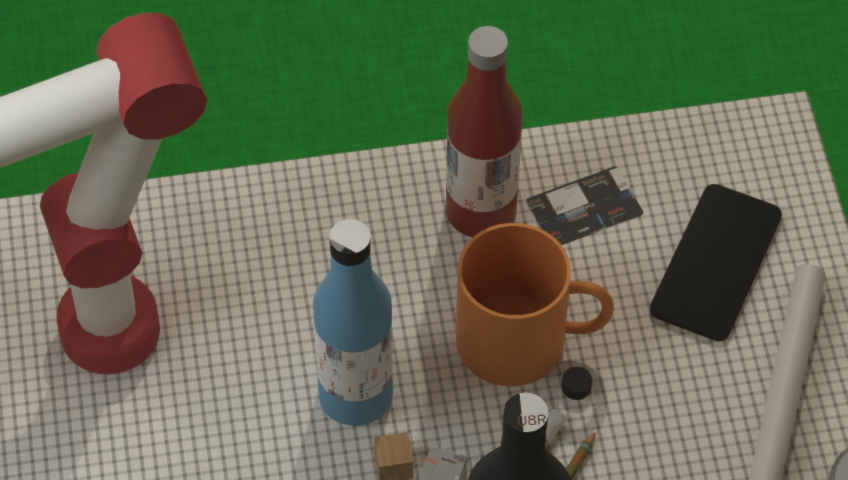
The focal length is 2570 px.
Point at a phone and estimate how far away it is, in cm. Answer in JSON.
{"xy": [716, 262], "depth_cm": 212.5}
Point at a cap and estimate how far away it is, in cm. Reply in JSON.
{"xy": [576, 383], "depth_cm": 205.7}
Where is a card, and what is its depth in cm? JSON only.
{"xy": [585, 206], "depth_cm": 216.4}
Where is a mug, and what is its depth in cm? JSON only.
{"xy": [518, 286], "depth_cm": 210.2}
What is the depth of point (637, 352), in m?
2.09
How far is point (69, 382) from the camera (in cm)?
207.0
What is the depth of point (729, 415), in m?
2.06
